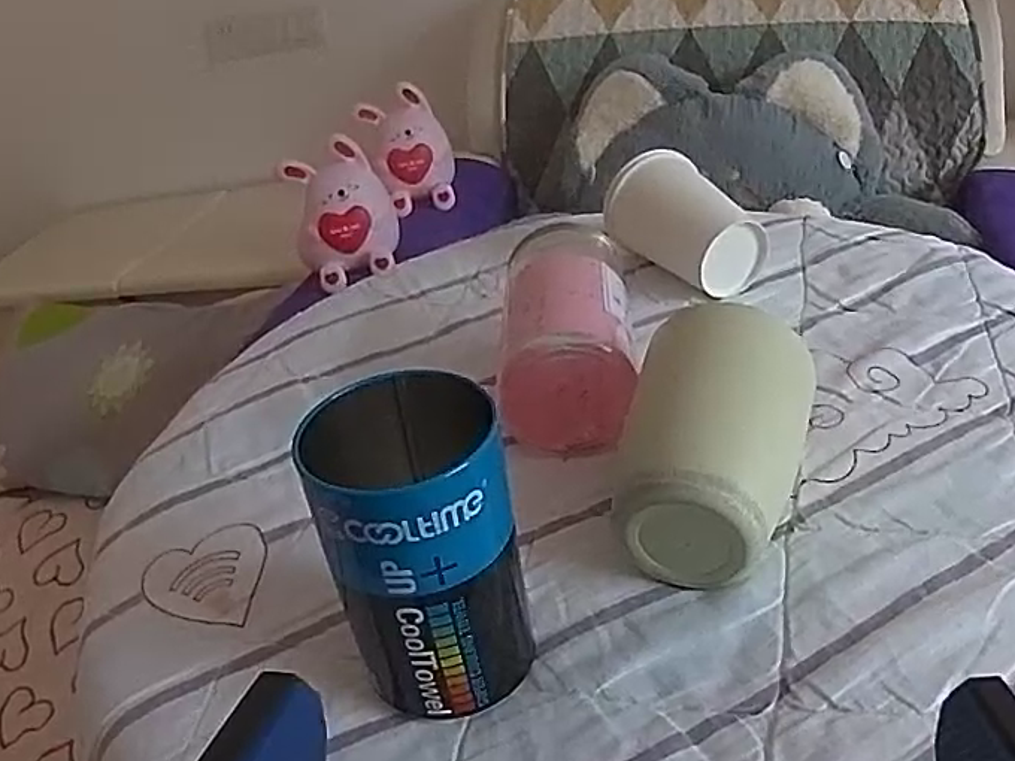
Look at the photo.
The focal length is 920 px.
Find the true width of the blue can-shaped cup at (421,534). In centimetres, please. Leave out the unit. 6.0
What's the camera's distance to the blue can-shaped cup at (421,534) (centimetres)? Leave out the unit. 26.4
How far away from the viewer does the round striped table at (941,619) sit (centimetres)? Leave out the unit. 32.4
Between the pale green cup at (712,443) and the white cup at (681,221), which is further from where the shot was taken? white cup
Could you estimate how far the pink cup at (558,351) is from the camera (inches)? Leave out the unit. 16.1
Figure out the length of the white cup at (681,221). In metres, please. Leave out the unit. 0.106
